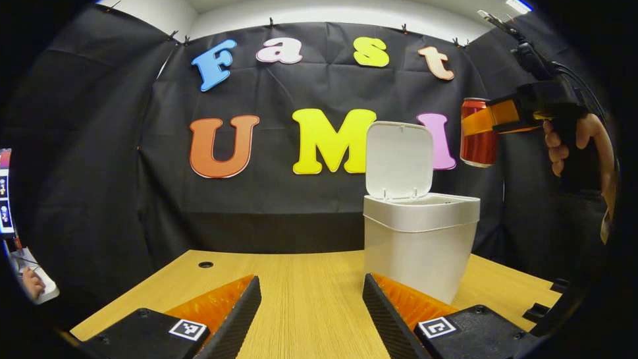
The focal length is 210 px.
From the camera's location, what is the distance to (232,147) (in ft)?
2.358

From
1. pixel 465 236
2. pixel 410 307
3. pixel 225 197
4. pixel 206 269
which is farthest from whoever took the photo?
pixel 225 197

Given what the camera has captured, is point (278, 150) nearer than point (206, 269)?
No

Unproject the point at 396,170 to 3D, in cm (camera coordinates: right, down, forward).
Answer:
(17.4, -2.5, 44.9)

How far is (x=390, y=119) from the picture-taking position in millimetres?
812

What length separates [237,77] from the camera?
746 millimetres

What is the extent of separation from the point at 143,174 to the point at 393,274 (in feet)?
2.914

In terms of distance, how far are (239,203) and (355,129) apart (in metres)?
0.538

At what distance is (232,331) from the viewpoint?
2.83 inches

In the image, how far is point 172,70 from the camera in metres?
0.678

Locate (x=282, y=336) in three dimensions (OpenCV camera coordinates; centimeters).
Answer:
(-6.5, 31.6, 27.2)

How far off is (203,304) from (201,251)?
0.728 meters

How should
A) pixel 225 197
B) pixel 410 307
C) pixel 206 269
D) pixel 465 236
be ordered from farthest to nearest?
1. pixel 225 197
2. pixel 206 269
3. pixel 465 236
4. pixel 410 307

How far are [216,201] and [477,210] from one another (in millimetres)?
758

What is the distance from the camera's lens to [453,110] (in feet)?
2.701

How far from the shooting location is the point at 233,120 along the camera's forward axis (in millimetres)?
727

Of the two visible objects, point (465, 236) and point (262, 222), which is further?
point (262, 222)

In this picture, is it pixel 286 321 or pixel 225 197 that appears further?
pixel 225 197

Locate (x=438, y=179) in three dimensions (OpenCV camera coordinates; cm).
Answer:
(51.0, -0.7, 79.4)

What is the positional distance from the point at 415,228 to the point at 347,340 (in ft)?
0.829

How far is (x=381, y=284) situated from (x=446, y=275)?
25.9 cm

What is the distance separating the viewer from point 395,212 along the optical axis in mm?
289

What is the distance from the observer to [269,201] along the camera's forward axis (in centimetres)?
72.1
